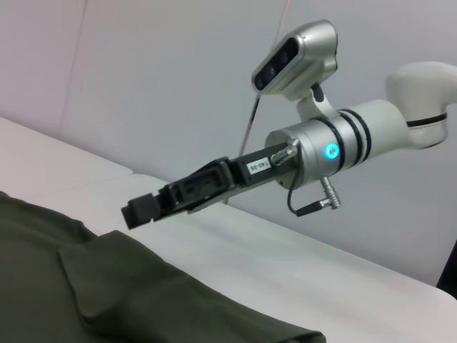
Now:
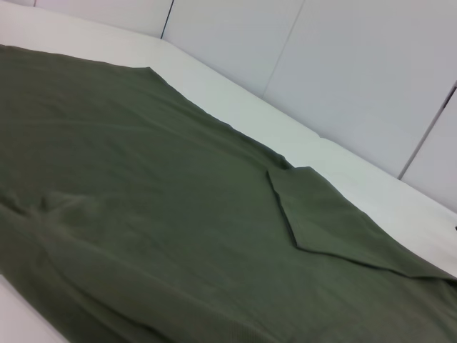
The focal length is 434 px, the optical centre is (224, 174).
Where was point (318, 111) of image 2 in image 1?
[127, 143]
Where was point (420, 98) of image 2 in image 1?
[226, 117]
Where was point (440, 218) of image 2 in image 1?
[271, 239]
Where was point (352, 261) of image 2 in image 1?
out of view
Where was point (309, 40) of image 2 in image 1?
[98, 66]
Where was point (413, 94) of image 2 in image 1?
[219, 113]
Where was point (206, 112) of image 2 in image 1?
out of view
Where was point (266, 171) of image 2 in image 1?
[58, 252]
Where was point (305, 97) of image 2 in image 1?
[109, 130]
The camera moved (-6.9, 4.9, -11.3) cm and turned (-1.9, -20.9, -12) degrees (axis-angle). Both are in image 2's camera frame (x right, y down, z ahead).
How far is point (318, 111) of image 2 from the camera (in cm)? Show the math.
Same point in image 1: (127, 143)
Lens distortion: small
With the camera's turn undone = (127, 143) rotated by (1.9, 20.9, 12) degrees = (296, 126)
Shift in x = 296 - 318 = -22 px
Pixels from centre = 296 - 224 = 72 px
Depth = (focal length * move right - pixels from centre * move ahead) / shift = (434 * (-6.9) - 72 * (-11.3)) / (-22) = (-2994.6 - (-813.6)) / (-22) = -2181 / (-22) = 99.1 cm
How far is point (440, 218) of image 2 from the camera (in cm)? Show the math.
Same point in image 1: (271, 239)
Lens distortion: small
With the camera's turn undone = (271, 239) rotated by (1.9, 20.9, 12) degrees = (428, 258)
Shift in y = 258 - 218 = 40 px
Pixels from centre = 258 - 174 = 84 px
Depth = (focal length * move down - pixels from centre * move ahead) / shift = (434 * 4.9 - 84 * (-11.3)) / 40 = (2126.6 - (-949.2)) / 40 = 3075.8 / 40 = 76.9 cm
